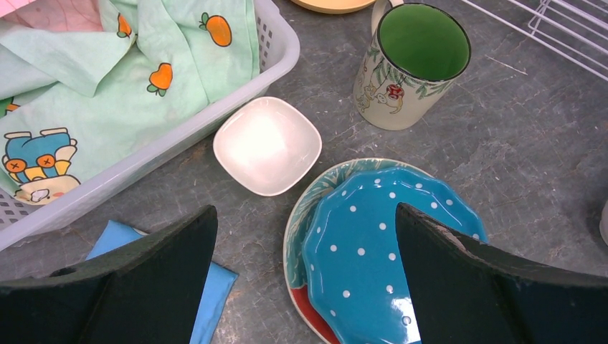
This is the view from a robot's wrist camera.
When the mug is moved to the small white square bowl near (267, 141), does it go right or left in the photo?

Left

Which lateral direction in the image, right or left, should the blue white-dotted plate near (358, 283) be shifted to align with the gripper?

Left

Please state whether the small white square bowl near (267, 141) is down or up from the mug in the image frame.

Down

